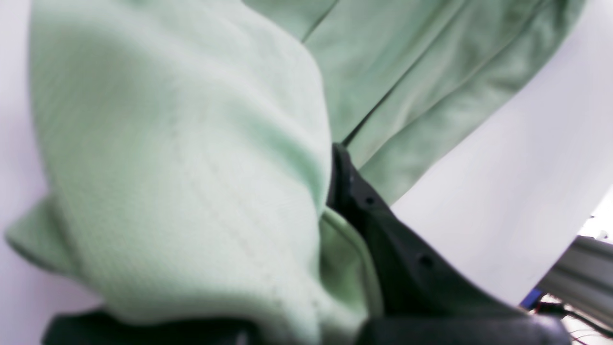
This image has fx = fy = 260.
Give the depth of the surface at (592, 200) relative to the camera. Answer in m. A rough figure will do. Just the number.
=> 0.22
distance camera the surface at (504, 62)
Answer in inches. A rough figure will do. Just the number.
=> 7
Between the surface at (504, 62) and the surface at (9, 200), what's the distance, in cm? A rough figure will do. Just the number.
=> 35
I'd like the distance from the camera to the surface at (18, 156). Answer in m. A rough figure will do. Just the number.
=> 0.18
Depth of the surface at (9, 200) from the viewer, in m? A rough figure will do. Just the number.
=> 0.18
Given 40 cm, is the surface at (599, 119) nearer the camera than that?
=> Yes.
